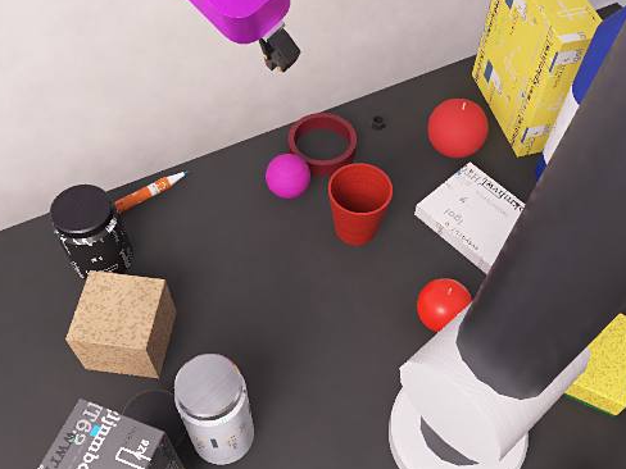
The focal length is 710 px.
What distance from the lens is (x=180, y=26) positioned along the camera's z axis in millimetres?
1154

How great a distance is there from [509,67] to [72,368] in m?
0.656

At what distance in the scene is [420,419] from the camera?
728 mm

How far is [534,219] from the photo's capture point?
1.286 feet

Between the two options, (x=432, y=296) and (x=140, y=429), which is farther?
(x=432, y=296)

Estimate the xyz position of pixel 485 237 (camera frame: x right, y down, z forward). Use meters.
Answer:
(0.211, 0.004, 0.867)

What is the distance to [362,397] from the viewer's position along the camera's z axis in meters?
0.777

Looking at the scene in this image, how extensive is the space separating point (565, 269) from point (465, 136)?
550 mm

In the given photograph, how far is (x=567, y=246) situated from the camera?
0.368 meters

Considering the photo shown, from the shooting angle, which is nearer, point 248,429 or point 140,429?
point 140,429

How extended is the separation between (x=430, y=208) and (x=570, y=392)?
274 millimetres

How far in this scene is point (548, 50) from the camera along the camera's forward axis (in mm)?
831

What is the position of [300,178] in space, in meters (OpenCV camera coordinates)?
(-0.015, -0.069, 0.886)

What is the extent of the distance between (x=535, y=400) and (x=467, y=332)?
0.278 feet

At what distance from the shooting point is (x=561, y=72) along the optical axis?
2.759ft

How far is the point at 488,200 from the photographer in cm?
89.8

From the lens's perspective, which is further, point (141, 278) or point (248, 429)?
point (141, 278)
